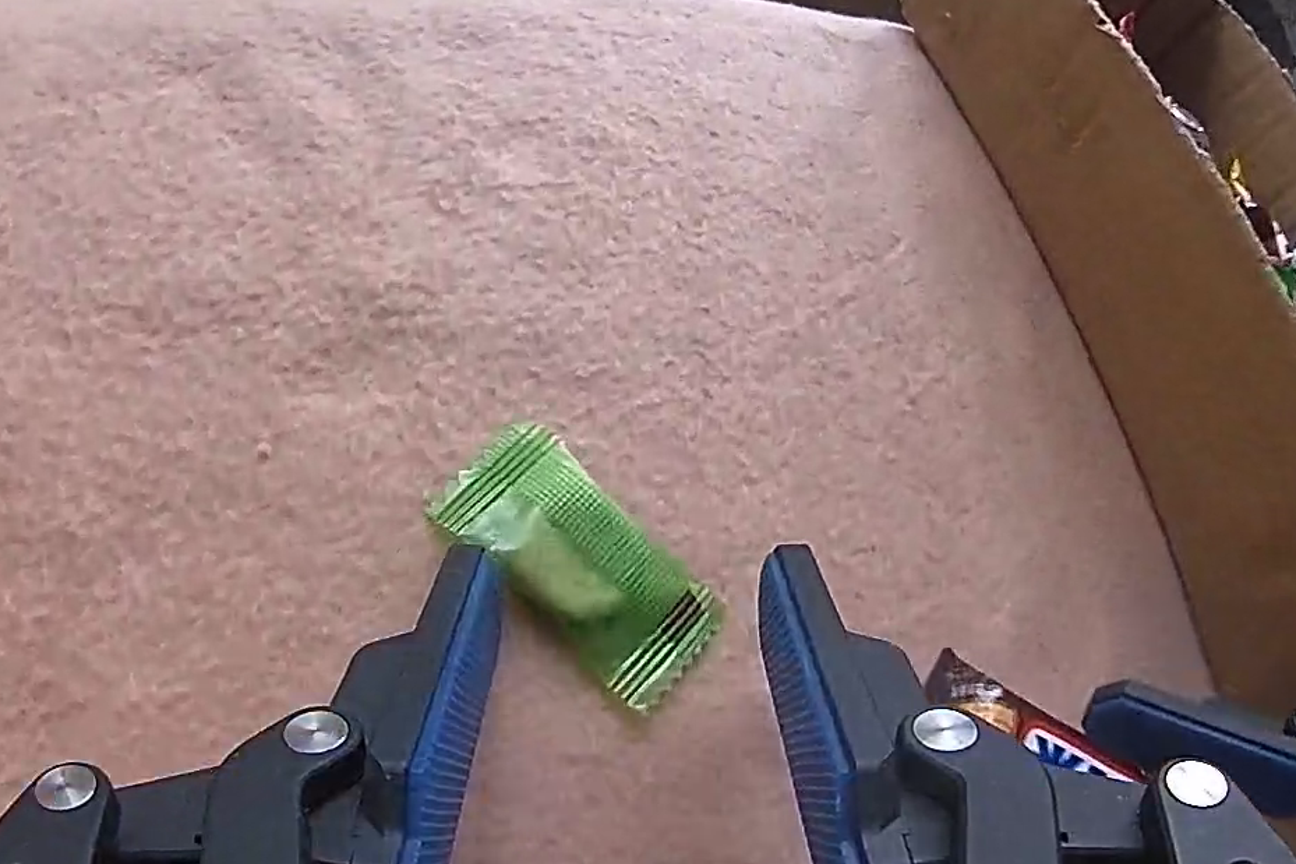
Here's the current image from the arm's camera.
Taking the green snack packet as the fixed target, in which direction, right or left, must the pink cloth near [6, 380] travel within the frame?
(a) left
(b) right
(b)

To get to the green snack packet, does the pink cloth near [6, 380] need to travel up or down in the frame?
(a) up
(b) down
(b)

